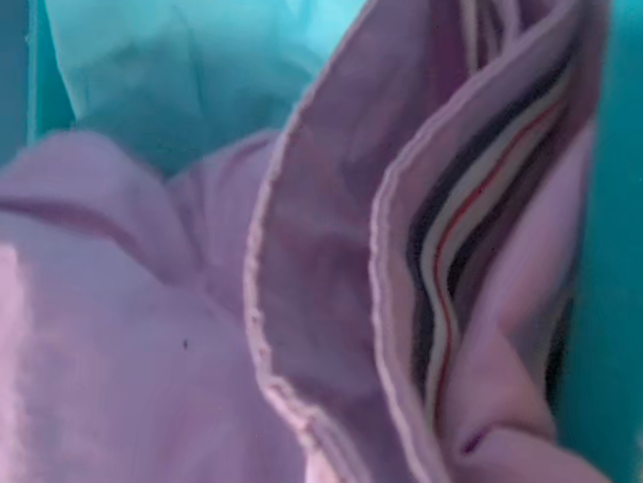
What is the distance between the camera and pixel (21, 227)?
Looking through the camera, pixel (21, 227) is about 0.219 meters away.
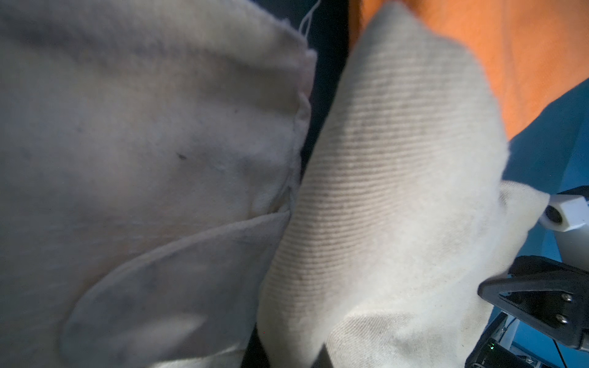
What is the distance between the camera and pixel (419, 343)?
Looking through the camera, pixel (419, 343) is about 0.140 meters away.
